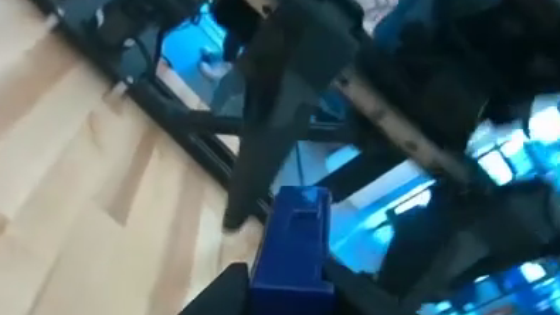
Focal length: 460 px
### Which is at a greater distance from the camera, the surface at (40, 61) or the surface at (187, 146)?
That's the surface at (187, 146).

### I'd like the distance from the camera to the surface at (214, 223).
Approximately 0.598 m.

### Which one is less deep in the scene, the surface at (464, 63) or the surface at (16, 44)?
The closer one is the surface at (464, 63).

